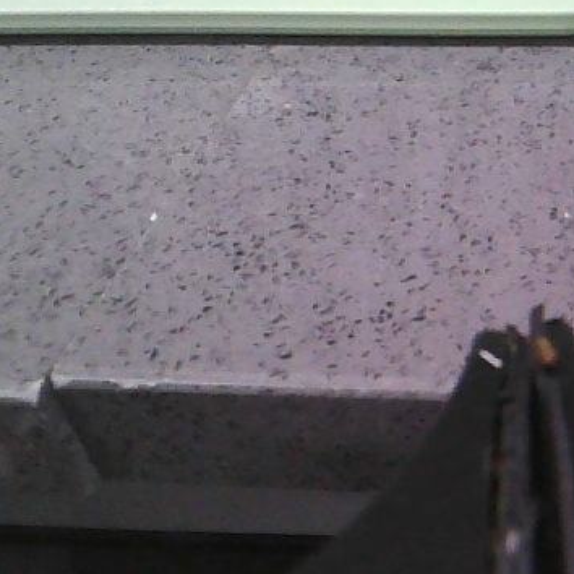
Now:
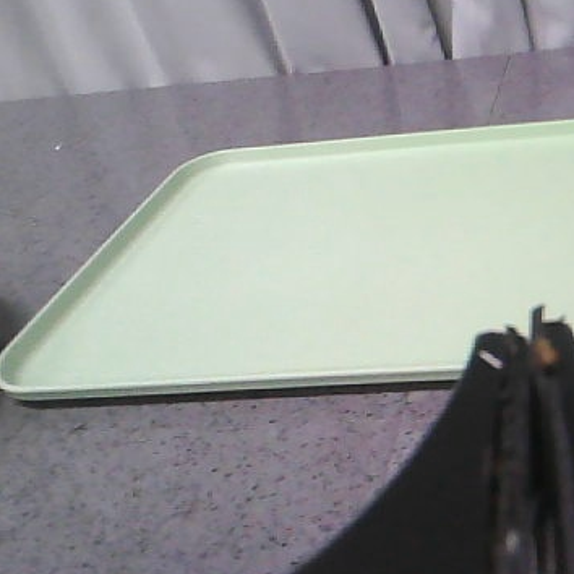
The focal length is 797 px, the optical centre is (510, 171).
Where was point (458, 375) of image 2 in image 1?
[337, 24]
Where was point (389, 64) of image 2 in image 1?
out of view
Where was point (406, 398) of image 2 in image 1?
[270, 49]
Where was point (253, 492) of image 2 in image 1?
[59, 121]
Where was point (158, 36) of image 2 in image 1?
out of view
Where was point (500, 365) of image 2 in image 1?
on the gripper
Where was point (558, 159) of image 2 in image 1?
out of view
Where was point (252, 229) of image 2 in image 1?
out of view
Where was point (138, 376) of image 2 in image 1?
out of view
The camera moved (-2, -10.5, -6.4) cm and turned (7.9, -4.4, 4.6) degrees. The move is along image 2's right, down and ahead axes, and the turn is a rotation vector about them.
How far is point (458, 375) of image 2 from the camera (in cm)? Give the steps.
In image 1: (337, 24)
Lens distortion: small
Corrected for the turn = (337, 24) rotated by (-7.9, 4.4, -4.6) degrees = (396, 148)
Shift in y = 148 - 375 = -227 px
Pixels from centre = 148 - 171 = -23 px
Depth = (focal length · move down - pixels from centre · move ahead) / shift = (797 · (-10.5) - (-23) · (-6.4)) / (-227) = (-8368.5 - 147.2) / (-227) = -8515.7 / (-227) = 37.5 cm
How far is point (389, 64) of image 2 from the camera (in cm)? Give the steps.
In image 1: out of view, so can't triangulate
Depth by eye ≈ 81.6 cm
